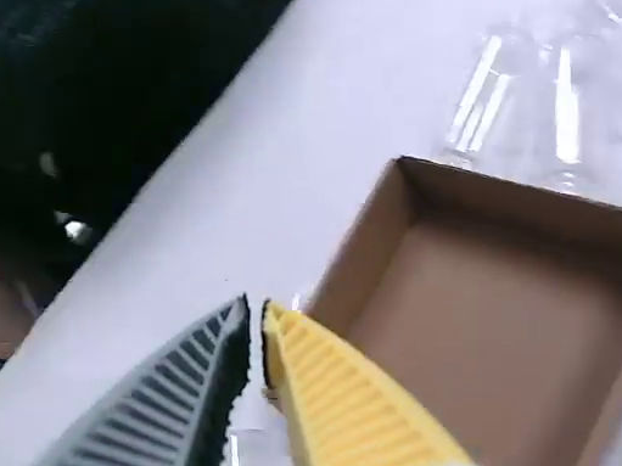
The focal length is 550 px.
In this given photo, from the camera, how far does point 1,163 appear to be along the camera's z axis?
1.830 ft

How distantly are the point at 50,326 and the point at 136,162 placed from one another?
0.850 feet

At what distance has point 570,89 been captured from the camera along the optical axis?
34.5 centimetres

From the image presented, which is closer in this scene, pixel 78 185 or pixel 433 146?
pixel 433 146

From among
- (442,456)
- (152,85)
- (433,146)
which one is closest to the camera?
(442,456)

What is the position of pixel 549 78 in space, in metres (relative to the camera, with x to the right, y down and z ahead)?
(0.151, -0.098, 0.355)

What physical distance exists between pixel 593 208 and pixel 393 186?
0.10 m

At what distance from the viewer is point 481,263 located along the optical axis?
32.5cm

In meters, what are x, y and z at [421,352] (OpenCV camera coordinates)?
(0.063, 0.068, 0.320)

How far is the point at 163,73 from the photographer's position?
0.62 metres

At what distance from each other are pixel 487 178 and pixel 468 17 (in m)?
0.18

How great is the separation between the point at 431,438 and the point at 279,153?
36.8cm

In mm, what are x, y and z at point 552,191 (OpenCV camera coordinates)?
(114, -20, 265)

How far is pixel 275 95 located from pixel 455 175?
8.87 inches

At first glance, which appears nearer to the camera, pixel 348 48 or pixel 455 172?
pixel 455 172

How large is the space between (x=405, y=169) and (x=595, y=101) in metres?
0.12

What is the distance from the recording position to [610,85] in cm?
33.5

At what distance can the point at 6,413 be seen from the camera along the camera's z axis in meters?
0.47

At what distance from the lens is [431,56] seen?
0.41 m

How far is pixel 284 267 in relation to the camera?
0.39 metres

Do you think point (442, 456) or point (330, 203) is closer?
point (442, 456)

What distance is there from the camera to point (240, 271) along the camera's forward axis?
0.41 m

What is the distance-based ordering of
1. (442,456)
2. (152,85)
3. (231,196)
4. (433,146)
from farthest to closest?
(152,85) → (231,196) → (433,146) → (442,456)
